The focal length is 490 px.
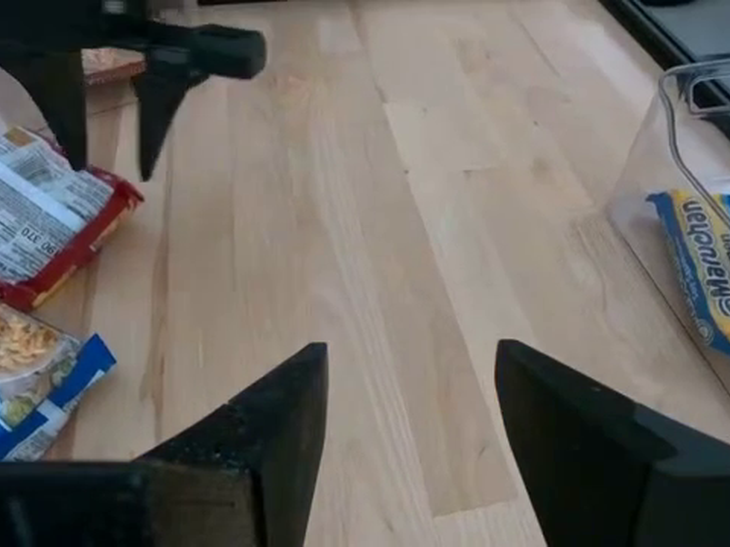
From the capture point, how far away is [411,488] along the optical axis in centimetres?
25.9

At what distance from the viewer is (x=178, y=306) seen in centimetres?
31.9

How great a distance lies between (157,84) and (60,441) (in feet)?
0.67

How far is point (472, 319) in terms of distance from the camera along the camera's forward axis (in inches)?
12.59

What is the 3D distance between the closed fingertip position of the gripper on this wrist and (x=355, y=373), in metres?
0.19

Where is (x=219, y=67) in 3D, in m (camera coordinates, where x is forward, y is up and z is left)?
(0.263, 0.111, 0.078)

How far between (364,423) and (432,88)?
32.7 centimetres

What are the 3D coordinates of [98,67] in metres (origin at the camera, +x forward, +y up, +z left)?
(0.402, 0.170, 0.220)

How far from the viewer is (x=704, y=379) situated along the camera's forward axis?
0.30 metres

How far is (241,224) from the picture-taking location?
361 mm

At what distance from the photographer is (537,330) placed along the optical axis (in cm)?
31.7

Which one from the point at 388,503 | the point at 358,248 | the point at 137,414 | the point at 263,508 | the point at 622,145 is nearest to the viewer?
the point at 263,508

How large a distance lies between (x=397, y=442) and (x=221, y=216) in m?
0.21

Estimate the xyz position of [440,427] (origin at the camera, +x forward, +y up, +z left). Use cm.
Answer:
(27.9, -8.8, -4.3)

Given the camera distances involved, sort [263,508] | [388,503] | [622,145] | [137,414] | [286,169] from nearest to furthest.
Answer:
[263,508]
[388,503]
[137,414]
[286,169]
[622,145]

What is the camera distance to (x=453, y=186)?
39.1 cm

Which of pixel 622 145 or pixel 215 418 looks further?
pixel 622 145

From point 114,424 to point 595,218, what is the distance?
35.7 centimetres

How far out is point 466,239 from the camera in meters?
0.36

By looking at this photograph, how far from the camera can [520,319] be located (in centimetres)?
32.1

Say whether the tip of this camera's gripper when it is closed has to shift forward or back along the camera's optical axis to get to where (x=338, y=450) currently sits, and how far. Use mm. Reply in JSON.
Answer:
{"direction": "forward", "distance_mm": 160}

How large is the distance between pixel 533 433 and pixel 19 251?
1.088 feet

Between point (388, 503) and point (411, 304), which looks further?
point (411, 304)

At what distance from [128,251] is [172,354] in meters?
0.09

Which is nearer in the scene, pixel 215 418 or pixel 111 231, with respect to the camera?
pixel 215 418

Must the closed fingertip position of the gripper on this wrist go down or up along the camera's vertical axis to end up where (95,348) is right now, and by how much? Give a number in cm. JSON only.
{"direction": "down", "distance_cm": 2.2}

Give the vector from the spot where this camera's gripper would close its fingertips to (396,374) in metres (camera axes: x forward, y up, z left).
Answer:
(0.187, -0.042, -0.009)
